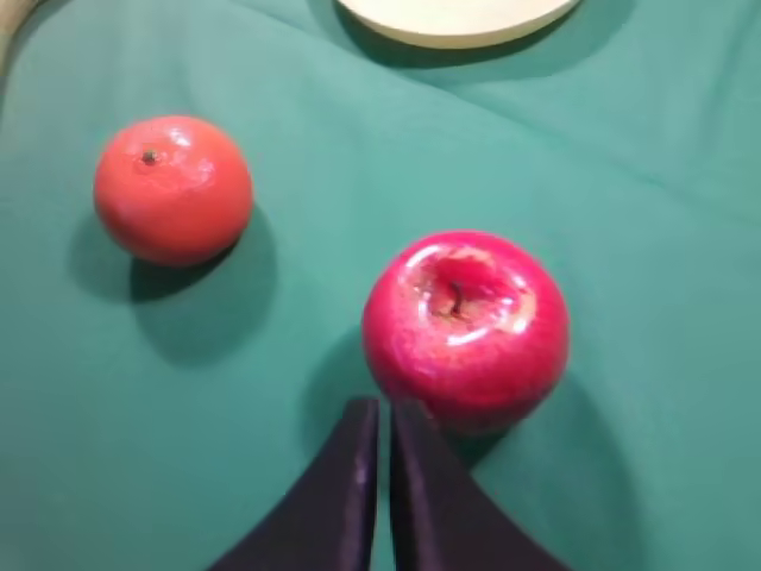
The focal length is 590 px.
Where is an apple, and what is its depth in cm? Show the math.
Position in the image: (466, 325)
Edges: (378, 278), (559, 379)
Span in the image = √((559 - 378)² + (379 - 278)²) = 207 px
Physical span ≈ 7.4 cm
Distance = focal length × physical span / span in the image = 590 × 7.4 / 207 = 21.1 cm
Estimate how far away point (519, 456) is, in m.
0.25
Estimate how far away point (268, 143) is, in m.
0.34
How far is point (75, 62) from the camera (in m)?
0.39
